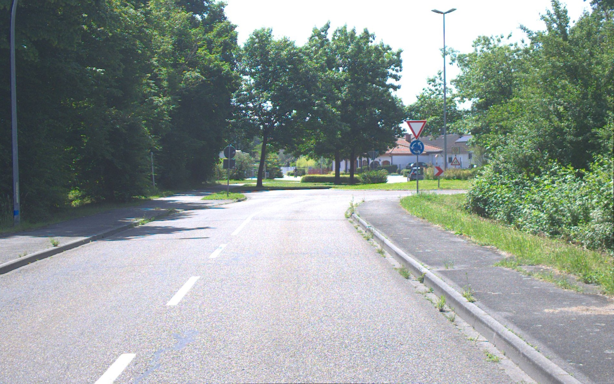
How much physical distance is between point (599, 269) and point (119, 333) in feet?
20.3

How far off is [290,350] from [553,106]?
25836mm

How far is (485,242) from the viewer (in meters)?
18.6

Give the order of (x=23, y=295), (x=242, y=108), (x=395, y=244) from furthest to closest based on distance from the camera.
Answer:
1. (x=242, y=108)
2. (x=395, y=244)
3. (x=23, y=295)

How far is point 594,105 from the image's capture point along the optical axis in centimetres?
3201

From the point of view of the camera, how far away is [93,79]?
38818 mm

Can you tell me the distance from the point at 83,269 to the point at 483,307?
7.52 m

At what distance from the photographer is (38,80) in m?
32.3

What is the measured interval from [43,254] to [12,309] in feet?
21.7

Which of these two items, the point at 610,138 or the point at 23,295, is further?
the point at 610,138

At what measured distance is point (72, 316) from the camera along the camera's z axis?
1113 centimetres

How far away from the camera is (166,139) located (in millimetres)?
56117

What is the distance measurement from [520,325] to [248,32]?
66.5m

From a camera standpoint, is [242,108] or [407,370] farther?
[242,108]

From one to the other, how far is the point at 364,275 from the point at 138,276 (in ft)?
10.2

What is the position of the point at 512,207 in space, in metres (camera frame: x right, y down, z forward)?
(6.45, 0.61, 34.01)

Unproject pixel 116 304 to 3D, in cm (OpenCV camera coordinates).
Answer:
(-207, 126, 1203)

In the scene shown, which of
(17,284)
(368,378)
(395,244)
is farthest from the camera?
(395,244)

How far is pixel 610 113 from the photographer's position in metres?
32.0

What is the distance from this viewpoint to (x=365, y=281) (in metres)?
14.4

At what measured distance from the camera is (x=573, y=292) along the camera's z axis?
1188cm

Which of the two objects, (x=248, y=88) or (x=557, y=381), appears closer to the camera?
(x=557, y=381)

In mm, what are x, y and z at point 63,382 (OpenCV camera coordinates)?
(-1696, 1353, 7696)
